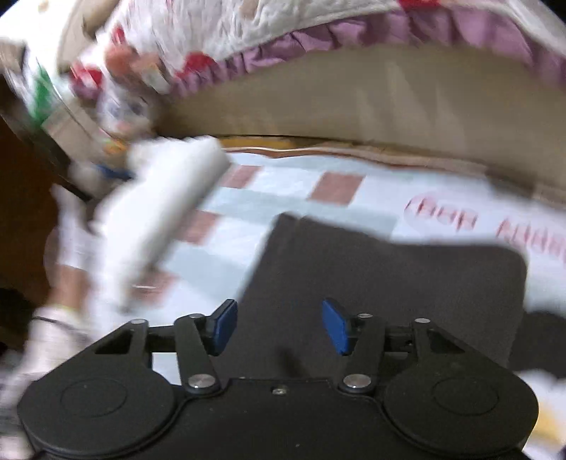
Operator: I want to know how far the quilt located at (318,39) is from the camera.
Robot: 0.288 m.
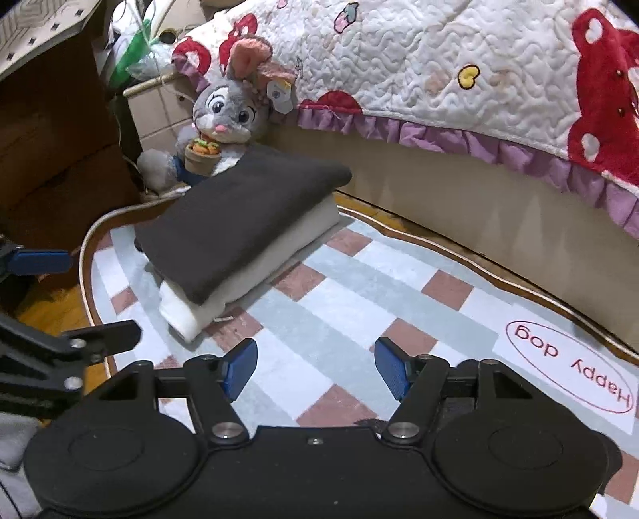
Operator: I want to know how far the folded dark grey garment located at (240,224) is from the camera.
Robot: 0.446 m.
